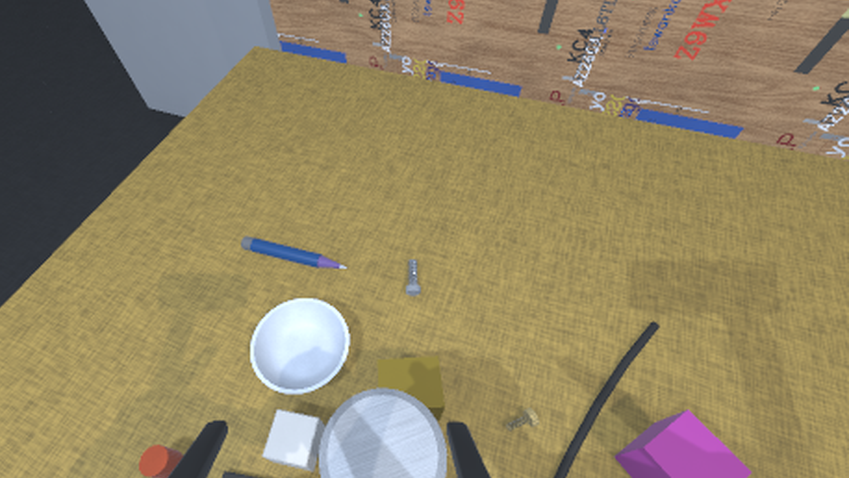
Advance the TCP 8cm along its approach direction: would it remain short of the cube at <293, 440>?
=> yes
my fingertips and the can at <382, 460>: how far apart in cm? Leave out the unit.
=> 5.1
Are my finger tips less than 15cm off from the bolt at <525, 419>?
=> no
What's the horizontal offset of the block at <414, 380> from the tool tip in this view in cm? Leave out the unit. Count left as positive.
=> -3.8
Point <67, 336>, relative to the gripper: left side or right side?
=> left
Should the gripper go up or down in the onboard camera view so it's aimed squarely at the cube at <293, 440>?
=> down
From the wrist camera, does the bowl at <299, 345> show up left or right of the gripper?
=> left
